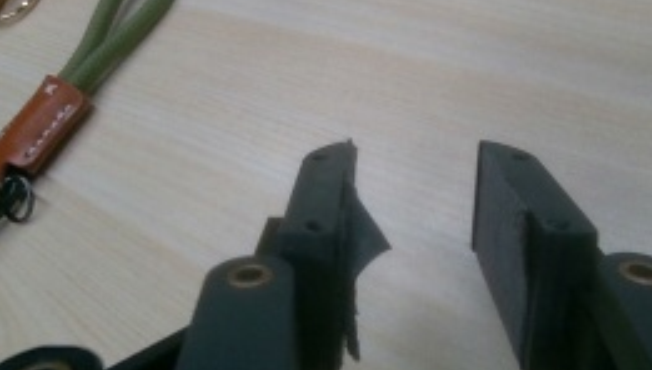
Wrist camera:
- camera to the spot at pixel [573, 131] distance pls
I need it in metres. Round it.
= 0.13
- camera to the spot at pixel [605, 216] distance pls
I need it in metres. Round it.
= 0.12
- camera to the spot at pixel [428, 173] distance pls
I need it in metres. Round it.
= 0.14
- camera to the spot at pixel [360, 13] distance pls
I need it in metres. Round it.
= 0.18
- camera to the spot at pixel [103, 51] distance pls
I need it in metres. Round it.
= 0.20
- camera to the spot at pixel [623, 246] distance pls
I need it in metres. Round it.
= 0.12
